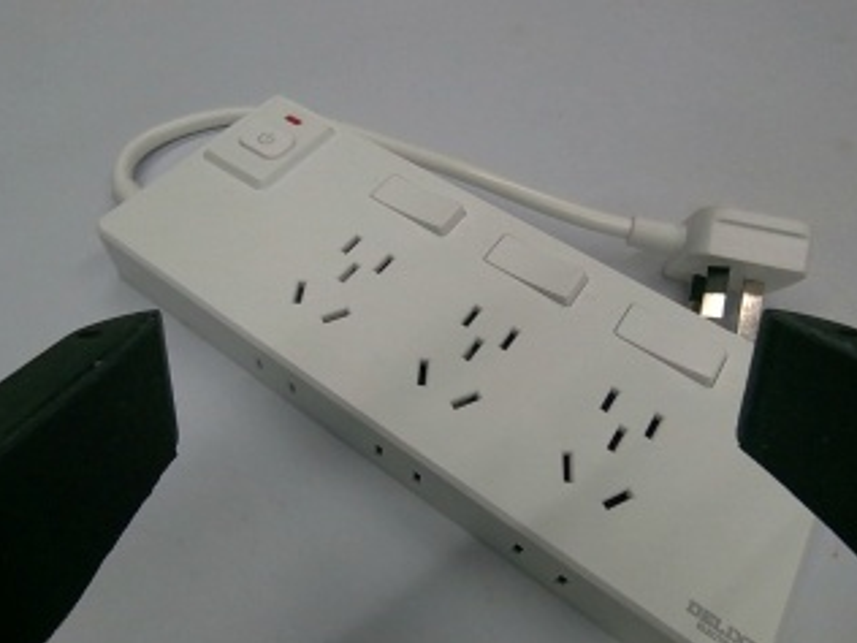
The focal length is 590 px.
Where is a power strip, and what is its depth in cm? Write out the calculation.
Pixel: (519, 378)
Opposite edges: (201, 150), (795, 569)
Size in the image = √((795 − 201)² + (569 − 150)²) = 727 px
True size ≈ 20.9 cm
Distance = focal length × true size / size in the image = 590 × 20.9 / 727 = 17.0 cm
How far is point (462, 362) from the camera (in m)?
0.161
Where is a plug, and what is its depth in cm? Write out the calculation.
Pixel: (739, 259)
Opposite edges: (685, 235), (784, 285)
Size in the image = √((784 − 685)² + (285 − 235)²) = 111 px
True size ≈ 3.6 cm
Distance = focal length × true size / size in the image = 590 × 3.6 / 111 = 19.1 cm
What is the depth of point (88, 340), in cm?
8.0
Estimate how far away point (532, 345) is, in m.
0.165
